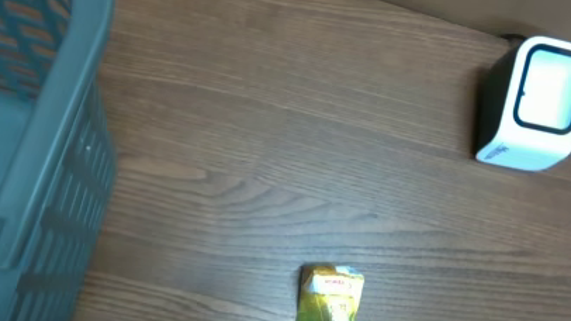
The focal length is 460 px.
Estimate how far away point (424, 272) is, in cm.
49.1
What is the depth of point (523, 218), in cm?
52.0
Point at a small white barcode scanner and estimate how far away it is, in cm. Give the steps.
Position in the image: (535, 89)
Endpoints: (515, 168), (548, 37)
Size in the image = sqrt((548 - 515)^2 + (168 - 37)^2) = 135 px
True size: about 13.9 cm
Distance = focal length * true size / size in the image = 460 * 13.9 / 135 = 47.4 cm
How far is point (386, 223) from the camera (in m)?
0.494
